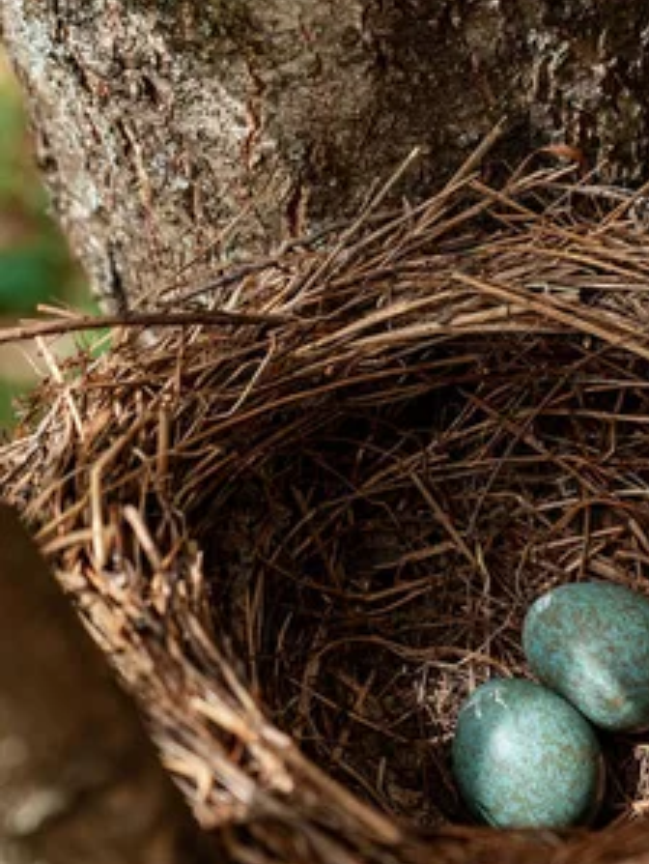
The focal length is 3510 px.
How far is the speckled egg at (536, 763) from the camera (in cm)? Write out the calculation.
Endpoints: (451, 754), (602, 754)
Real span ≈ 2.3 cm
Span in the image = 602 − 451 = 151 px
Distance from the camera = focal length × real span ÷ span in the image = 3510 × 2.3 ÷ 151 = 53.5 cm
